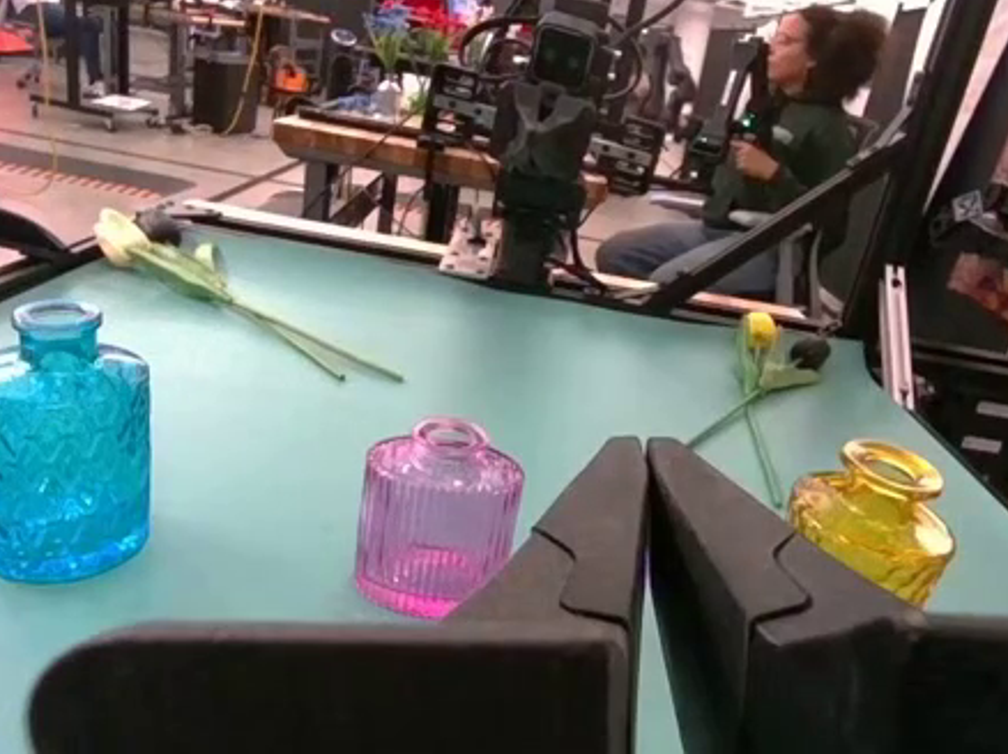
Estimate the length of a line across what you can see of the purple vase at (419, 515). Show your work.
Physical span ≈ 6.6 cm
Opposite edges: (363, 509), (514, 527)
Span in pixels = √((514 − 363)² + (527 − 509)²) = 152 px
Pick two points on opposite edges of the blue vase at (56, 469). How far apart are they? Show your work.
Physical span ≈ 11.7 cm
Opposite edges: (56, 302), (56, 580)
Span in pixels = 580 − 302 = 278 px
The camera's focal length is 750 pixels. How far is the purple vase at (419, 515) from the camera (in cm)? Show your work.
Depth = focal length × physical span / span in pixels = 750 × 6.6 / 152 = 32.6 cm
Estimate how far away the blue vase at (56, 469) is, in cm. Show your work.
Depth = focal length × physical span / span in pixels = 750 × 11.7 / 278 = 31.6 cm
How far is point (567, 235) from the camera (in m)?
0.781
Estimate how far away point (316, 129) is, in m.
1.711
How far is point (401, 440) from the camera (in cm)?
33.1
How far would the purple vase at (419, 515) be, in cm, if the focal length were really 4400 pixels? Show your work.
Depth = focal length × physical span / span in pixels = 4400 × 6.6 / 152 = 191.1 cm
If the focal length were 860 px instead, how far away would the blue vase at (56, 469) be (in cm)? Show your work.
Depth = focal length × physical span / span in pixels = 860 × 11.7 / 278 = 36.2 cm
